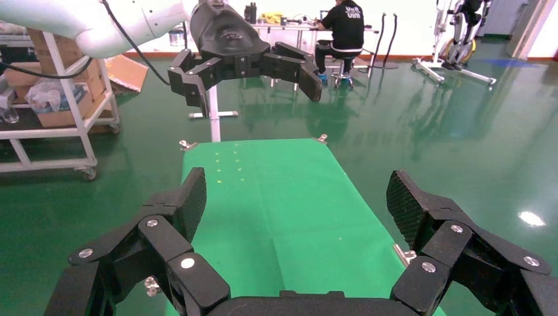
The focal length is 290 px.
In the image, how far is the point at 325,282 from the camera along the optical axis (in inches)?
25.76

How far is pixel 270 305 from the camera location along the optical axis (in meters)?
0.07

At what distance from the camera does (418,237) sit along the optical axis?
120mm
